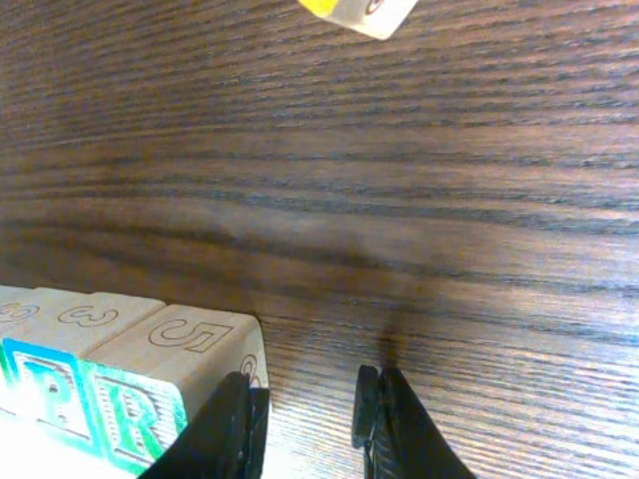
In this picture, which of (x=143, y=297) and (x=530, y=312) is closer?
(x=530, y=312)

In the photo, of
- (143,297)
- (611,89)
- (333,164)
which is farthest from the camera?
(143,297)

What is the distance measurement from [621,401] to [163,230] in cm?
10.6

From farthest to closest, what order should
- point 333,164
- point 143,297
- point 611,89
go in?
point 143,297
point 333,164
point 611,89

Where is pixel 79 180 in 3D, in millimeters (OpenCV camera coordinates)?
(-70, -17, 120)

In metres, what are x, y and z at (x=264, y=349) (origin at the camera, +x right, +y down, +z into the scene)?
(-0.014, 0.028, 0.111)

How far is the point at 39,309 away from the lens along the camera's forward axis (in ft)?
0.388

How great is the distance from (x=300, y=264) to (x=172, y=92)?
0.166 ft

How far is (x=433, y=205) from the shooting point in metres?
0.085

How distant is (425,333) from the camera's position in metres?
0.093

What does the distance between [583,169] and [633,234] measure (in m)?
0.013

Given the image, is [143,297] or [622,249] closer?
[622,249]

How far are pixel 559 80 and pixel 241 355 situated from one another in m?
0.082

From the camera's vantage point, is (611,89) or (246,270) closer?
(611,89)

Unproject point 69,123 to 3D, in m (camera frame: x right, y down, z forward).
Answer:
(-0.070, -0.033, 0.115)

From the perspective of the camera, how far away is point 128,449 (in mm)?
93

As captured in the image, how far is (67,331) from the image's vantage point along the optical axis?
0.339 ft

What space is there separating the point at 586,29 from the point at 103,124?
0.106m

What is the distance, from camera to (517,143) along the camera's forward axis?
0.076 metres

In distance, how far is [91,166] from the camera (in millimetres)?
116

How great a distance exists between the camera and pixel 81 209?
0.123 metres

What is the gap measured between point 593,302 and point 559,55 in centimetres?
4.2

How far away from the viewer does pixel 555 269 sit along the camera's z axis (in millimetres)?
80
